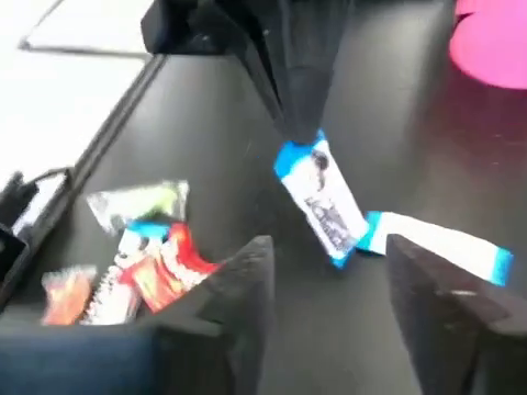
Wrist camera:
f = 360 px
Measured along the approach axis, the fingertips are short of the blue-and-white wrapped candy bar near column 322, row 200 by 72 mm.
